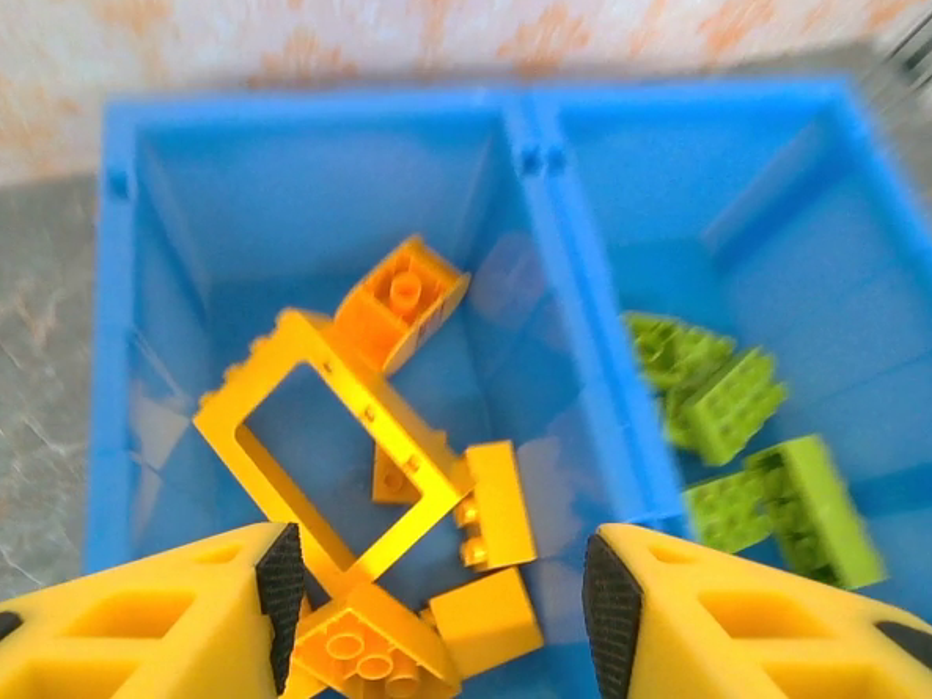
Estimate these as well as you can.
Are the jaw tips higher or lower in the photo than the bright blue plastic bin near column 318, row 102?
Lower

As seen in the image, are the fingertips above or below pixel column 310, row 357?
Below

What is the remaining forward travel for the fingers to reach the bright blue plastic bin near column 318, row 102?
168mm

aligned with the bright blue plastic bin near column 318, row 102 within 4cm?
Nope

